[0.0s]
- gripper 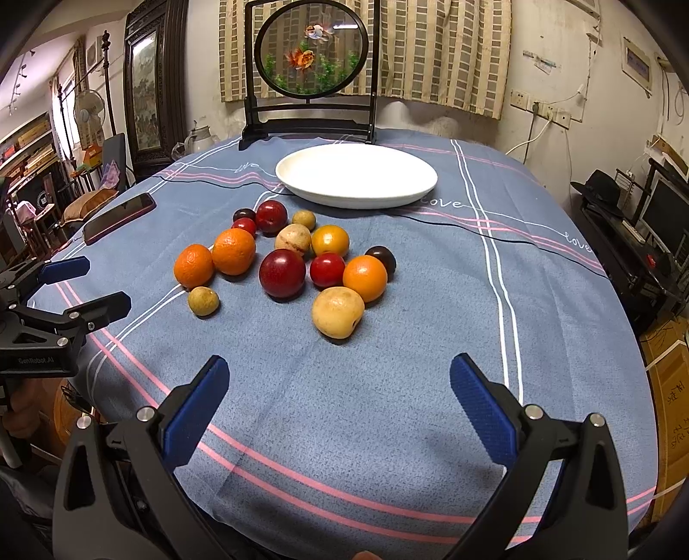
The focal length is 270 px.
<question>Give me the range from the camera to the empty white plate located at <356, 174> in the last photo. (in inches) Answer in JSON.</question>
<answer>{"answer_in": 16.7}</answer>
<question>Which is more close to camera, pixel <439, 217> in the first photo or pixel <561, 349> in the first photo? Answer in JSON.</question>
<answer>{"answer": "pixel <561, 349> in the first photo"}</answer>
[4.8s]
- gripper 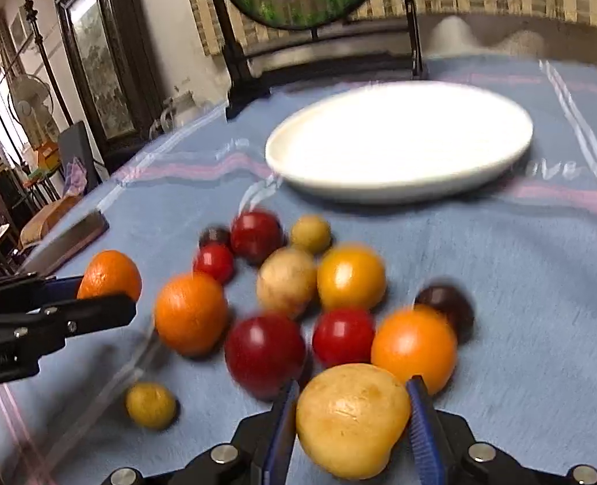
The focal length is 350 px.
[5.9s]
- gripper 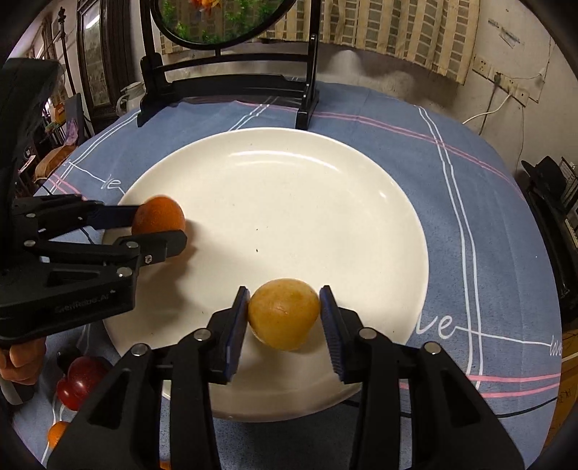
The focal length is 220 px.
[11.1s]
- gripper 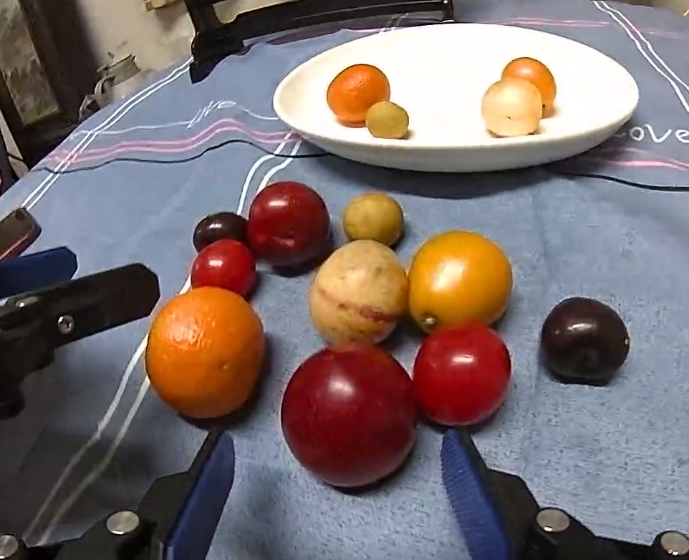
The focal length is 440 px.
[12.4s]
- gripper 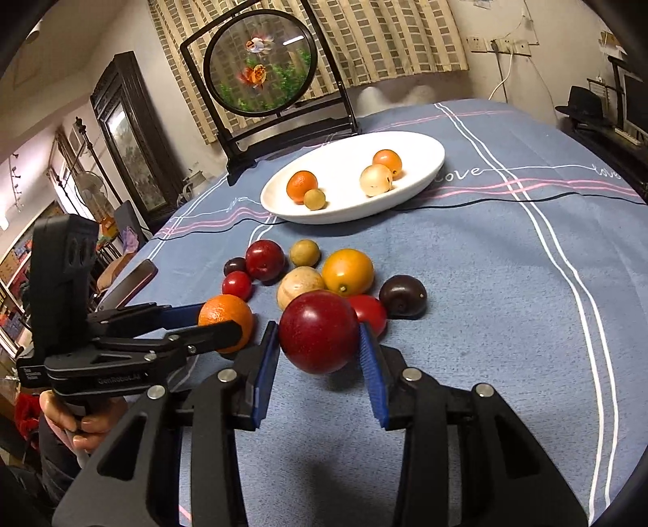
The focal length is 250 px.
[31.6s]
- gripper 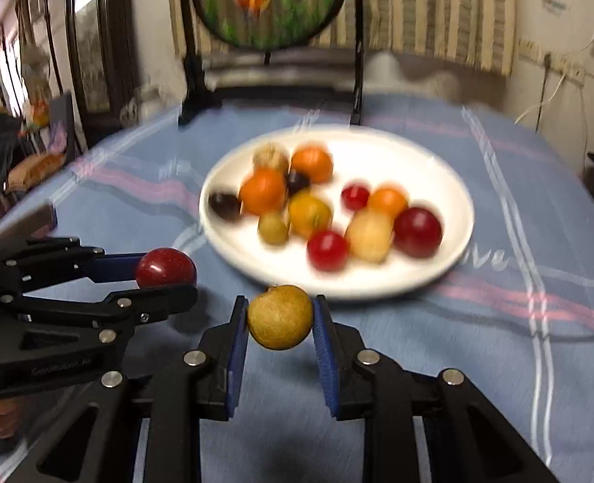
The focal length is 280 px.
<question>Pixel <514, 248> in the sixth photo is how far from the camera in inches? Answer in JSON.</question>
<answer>{"answer_in": 8.4}</answer>
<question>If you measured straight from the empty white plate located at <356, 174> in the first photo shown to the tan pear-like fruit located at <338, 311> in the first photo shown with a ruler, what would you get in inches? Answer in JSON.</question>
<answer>{"answer_in": 12.4}</answer>
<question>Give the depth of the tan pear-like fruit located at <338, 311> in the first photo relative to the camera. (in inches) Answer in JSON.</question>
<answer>{"answer_in": 7.2}</answer>
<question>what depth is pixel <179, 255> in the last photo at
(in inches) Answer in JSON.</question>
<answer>{"answer_in": 6.3}</answer>
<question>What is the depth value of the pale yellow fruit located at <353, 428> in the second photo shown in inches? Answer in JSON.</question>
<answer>{"answer_in": 3.5}</answer>
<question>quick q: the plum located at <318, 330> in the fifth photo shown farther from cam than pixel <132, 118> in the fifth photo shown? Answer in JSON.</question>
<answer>{"answer": false}</answer>
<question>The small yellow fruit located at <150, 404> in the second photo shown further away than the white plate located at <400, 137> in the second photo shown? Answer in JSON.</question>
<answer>{"answer": false}</answer>
